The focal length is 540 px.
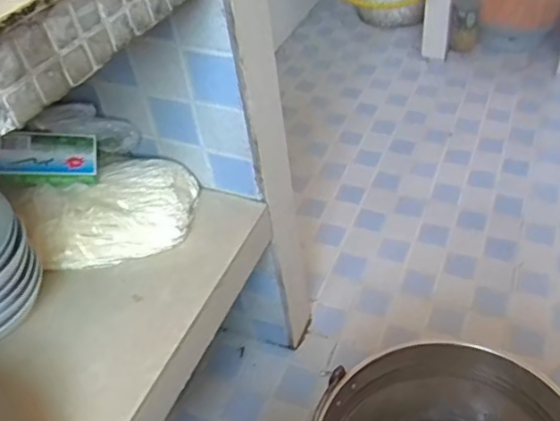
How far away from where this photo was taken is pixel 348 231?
122.6 cm

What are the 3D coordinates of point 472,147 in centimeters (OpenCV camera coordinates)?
(50.7, -16.5, 139.1)

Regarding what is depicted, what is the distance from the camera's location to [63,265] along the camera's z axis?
27.01 inches

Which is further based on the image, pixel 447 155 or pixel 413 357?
pixel 447 155

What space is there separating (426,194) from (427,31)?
642 mm

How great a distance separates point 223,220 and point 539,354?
633 mm

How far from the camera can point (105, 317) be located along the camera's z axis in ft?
2.10

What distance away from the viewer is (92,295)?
26.32 inches

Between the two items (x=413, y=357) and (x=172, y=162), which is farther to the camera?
(x=172, y=162)

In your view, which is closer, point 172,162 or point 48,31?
point 48,31

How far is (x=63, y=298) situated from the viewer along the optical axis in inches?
26.27

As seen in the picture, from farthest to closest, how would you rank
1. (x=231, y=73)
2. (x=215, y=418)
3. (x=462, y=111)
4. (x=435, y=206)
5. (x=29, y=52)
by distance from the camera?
(x=462, y=111) > (x=435, y=206) > (x=215, y=418) > (x=231, y=73) > (x=29, y=52)

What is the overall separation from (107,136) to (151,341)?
29.1 cm

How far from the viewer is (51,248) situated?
0.69m

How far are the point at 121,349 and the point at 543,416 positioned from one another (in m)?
0.52

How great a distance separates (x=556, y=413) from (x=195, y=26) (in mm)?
618

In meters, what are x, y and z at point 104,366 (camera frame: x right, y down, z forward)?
(-0.189, 0.169, 0.591)

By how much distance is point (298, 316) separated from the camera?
1.01 m

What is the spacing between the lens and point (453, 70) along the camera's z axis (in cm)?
168.4

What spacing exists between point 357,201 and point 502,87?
606 millimetres

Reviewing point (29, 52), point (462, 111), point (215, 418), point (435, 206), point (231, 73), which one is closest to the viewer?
point (29, 52)

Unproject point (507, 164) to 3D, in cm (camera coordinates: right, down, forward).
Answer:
(59.4, -11.9, 136.6)

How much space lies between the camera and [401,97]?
5.244ft
